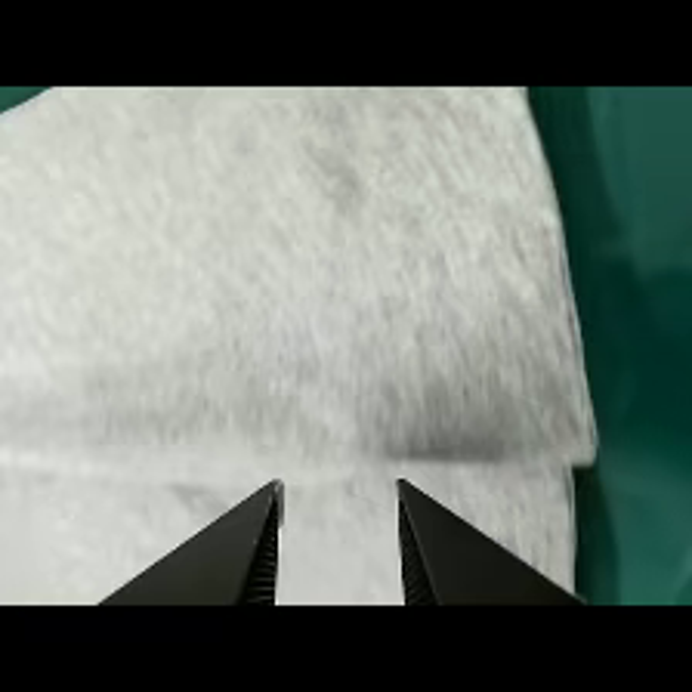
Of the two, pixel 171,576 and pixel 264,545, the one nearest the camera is pixel 171,576.
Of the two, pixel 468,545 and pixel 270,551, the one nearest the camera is pixel 468,545.
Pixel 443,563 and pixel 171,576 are forty-six millimetres apart.
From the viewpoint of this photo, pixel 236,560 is one hundred twenty-five millimetres away.
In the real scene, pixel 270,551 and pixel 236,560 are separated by twenty-seven millimetres, point to point.
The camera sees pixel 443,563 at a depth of one hundred twenty-two millimetres.
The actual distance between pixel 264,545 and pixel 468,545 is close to forty-one millimetres.
